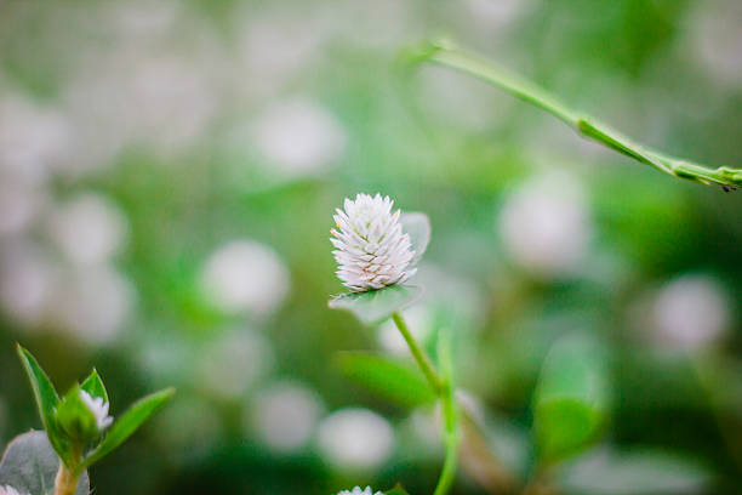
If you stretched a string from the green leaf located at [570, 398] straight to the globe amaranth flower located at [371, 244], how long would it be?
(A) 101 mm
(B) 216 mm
A
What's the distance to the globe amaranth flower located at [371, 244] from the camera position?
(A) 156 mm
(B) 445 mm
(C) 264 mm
A
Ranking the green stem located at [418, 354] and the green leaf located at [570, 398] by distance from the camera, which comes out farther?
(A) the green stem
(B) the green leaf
B
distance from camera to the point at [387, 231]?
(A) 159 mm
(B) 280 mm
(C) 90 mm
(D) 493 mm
A
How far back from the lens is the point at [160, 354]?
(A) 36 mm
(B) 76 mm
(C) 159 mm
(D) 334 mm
D
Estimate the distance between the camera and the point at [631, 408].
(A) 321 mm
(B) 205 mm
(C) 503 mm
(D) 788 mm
A
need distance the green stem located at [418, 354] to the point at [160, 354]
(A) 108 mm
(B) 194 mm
B
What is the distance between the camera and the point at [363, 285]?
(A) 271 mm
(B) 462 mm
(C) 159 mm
C
